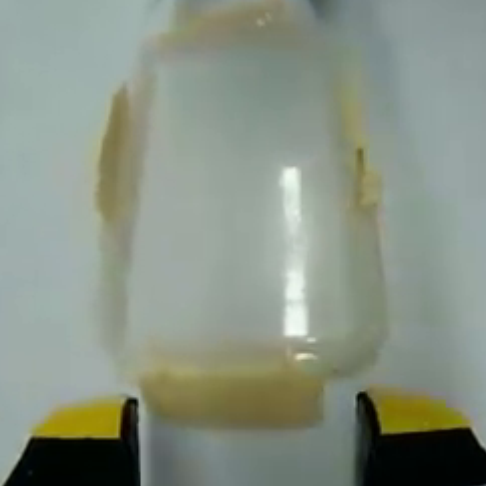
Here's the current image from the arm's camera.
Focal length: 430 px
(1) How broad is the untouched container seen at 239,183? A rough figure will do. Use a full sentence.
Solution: The true width of the untouched container seen at 239,183 is 12 cm.
